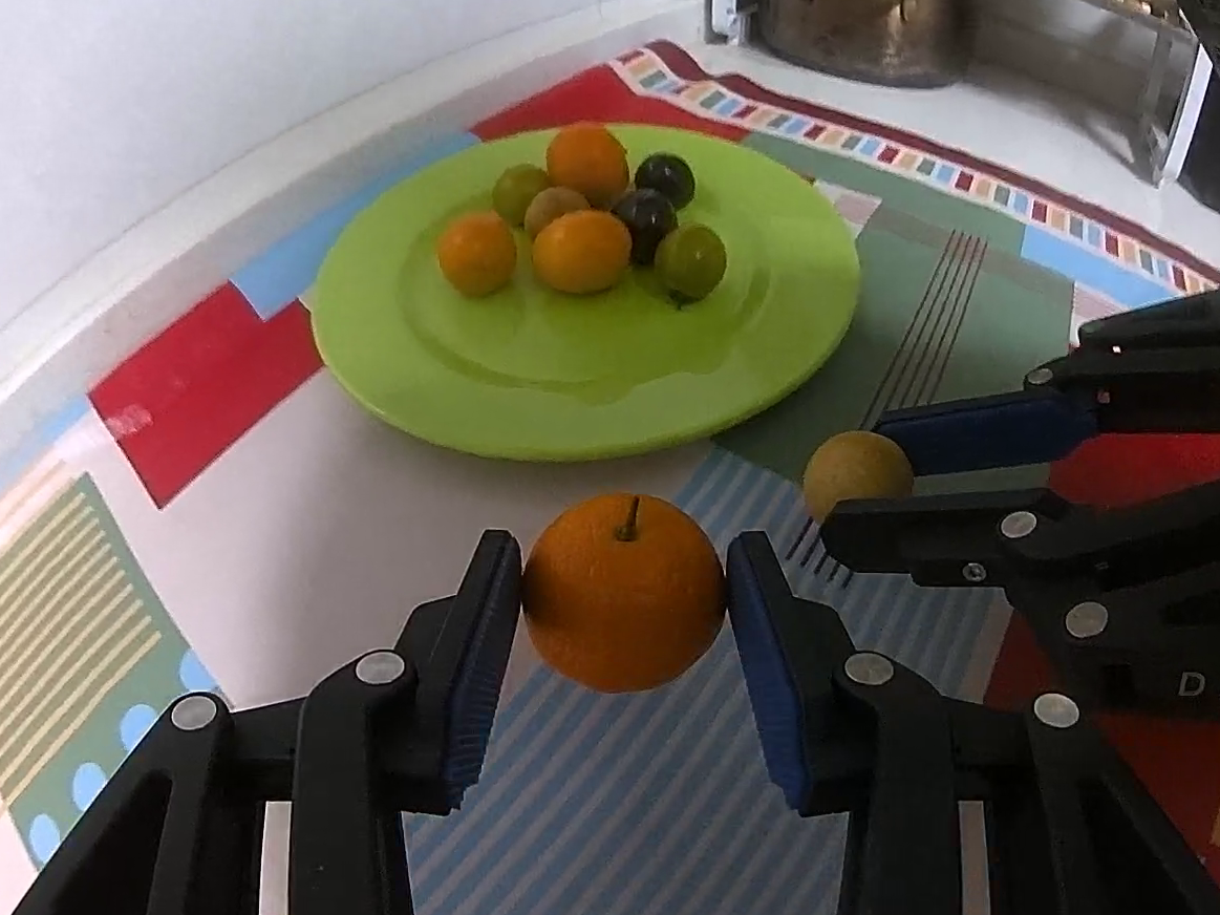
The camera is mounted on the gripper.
- If a tool sweeps the small yellow fruit seen at 860,465 leftward in the camera image, does the small yellow fruit seen at 860,465 get closer to the large orange seen at 586,156?
- Yes
- If a marble started at the small yellow fruit seen at 860,465 and rolled straight toward the left edge of the photo, would it cross the photo's centre line?
- Yes
